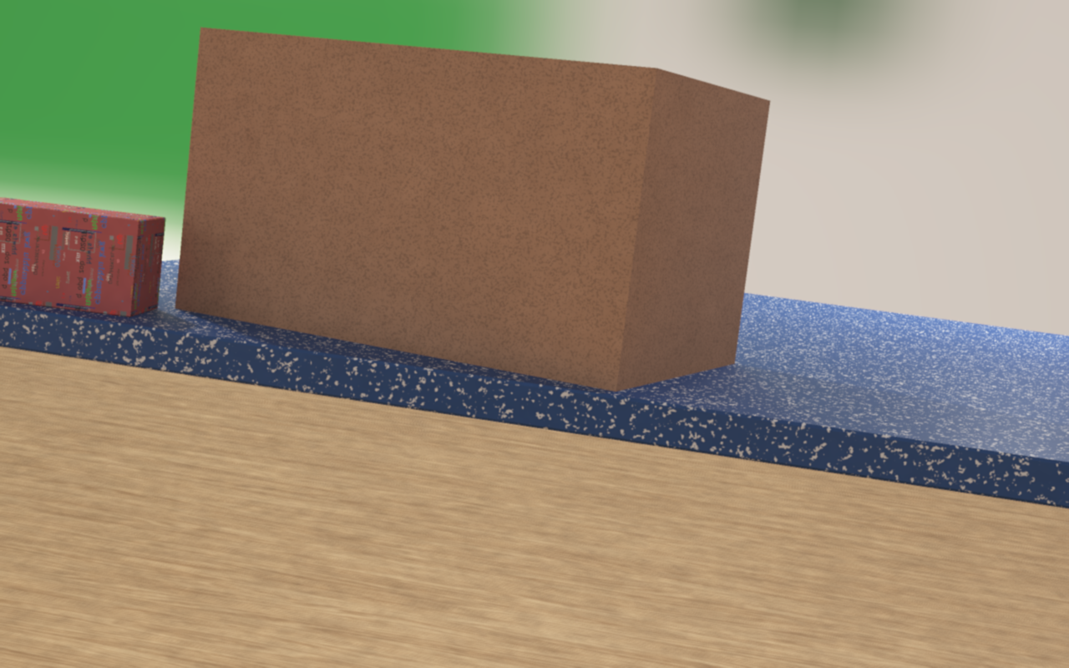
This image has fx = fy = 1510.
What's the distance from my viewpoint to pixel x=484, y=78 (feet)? 3.5
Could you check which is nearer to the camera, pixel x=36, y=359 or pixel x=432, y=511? pixel x=432, y=511
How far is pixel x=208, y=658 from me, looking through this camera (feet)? 8.8
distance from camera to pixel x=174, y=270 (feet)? 4.8
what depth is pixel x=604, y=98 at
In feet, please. 3.4
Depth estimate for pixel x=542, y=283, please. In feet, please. 3.4
